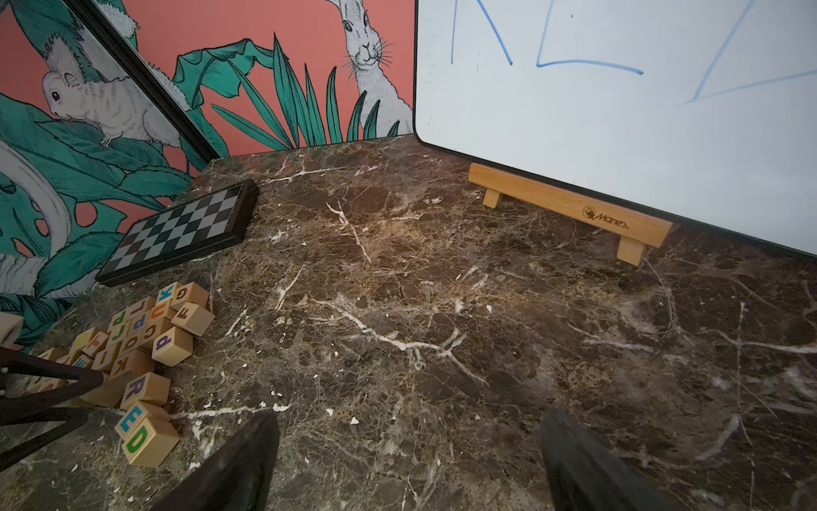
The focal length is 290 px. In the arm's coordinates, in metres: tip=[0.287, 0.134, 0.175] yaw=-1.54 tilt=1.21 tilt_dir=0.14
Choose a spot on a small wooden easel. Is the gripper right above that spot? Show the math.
Small wooden easel: pixel (642, 229)
Where the gripper would land: (466, 489)
Offset right in the image ≈ 0.173 m
Offset up in the image ≈ 0.153 m
Image right, in the arm's axes = (cos(yaw), sin(yaw)) = (cos(-1.54), sin(-1.54)) = (0.031, -1.000)
Image up, in the arm's axes = (-sin(yaw), cos(yaw)) = (1.000, 0.031)
Move = offset right * image right + offset up * image up = 0.173 * (0.031, -1.000) + 0.153 * (1.000, 0.031) = (0.158, -0.168) m
Goal = tip + move = (0.287, 0.134) + (0.158, -0.168) = (0.445, -0.034) m
Length of the move = sqrt(0.158^2 + (-0.168)^2) = 0.231 m
Lined up (within 0.02 m)? 0.231 >= 0.02, so no
